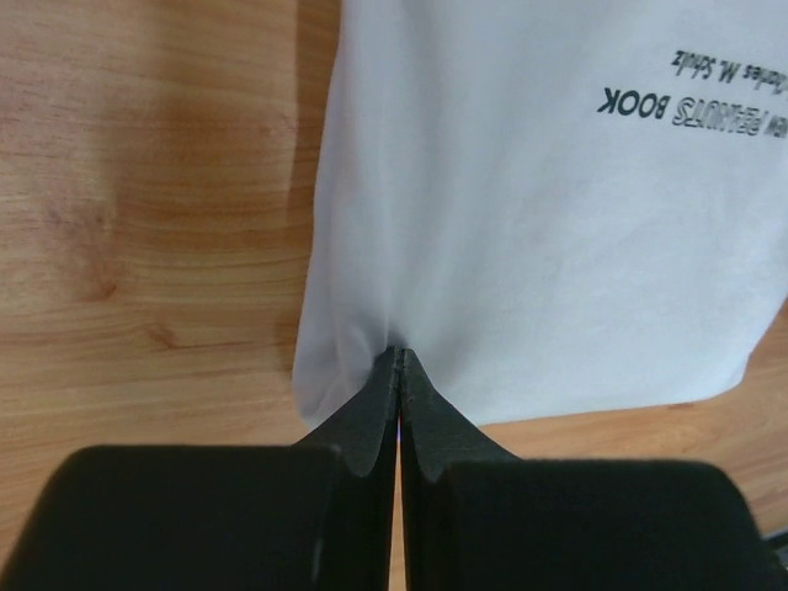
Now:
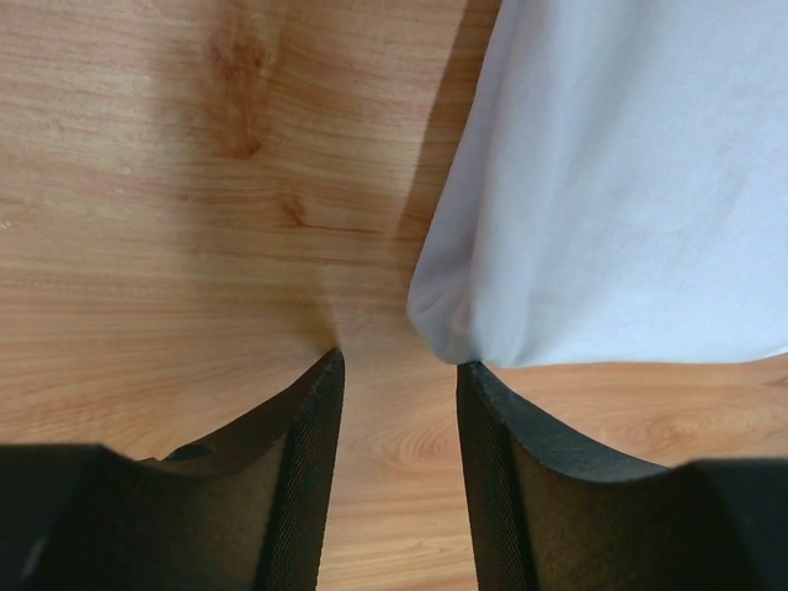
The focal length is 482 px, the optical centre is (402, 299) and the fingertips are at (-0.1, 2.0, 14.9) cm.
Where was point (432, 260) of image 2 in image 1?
[307, 359]
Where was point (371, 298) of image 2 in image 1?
[257, 399]
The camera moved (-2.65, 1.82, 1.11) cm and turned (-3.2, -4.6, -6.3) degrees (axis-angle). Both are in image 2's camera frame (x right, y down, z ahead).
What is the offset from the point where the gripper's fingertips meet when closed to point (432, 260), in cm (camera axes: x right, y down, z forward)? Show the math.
Same point in image 1: (307, 359)
Lens distortion: small
Without the rotation = (307, 359) rotated by (3.2, 4.6, 6.3) degrees = (343, 323)
Shift in x = 343 - 432 = -89 px
Pixels from centre = 343 - 402 = -59 px
Depth = (focal length * move right - pixels from centre * move ahead) / shift = (482 * (-2.65) - (-59) * 1.11) / (-89) = (-1277.3 - (-65.49)) / (-89) = -1211.81 / (-89) = 13.6 cm
Right of the camera = (x - centre x) * depth / focal length = (432 - 402) * 13.6 / 482 = 0.8 cm
Down from the camera = (y - centre y) * depth / focal length = (260 - 299) * 13.6 / 482 = -1.1 cm
Offset = (right, down, depth) - fingertips = (0.8, -1.1, 13.6) - (-0.1, 2.0, 14.9) = (0.9, -3.1, -1.3) cm
Between the fingers? no
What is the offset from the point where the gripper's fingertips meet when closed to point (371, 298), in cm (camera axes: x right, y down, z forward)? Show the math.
Same point in image 1: (257, 399)
Lens distortion: small
Without the rotation = (257, 399) rotated by (3.2, 4.6, 6.3) degrees = (291, 356)
Shift in x = 291 - 371 = -80 px
Pixels from centre = 291 - 402 = -111 px
Depth = (focal length * move right - pixels from centre * move ahead) / shift = (482 * (-2.65) - (-111) * 1.11) / (-80) = (-1277.3 - (-123.21)) / (-80) = -1154.09 / (-80) = 14.4 cm
Right of the camera = (x - centre x) * depth / focal length = (371 - 402) * 14.4 / 482 = -0.9 cm
Down from the camera = (y - centre y) * depth / focal length = (298 - 299) * 14.4 / 482 = 0.0 cm
Offset = (right, down, depth) - fingertips = (-0.9, 0.0, 14.4) - (-0.1, 2.0, 14.9) = (-0.8, -2.0, -0.5) cm
Between the fingers? maybe
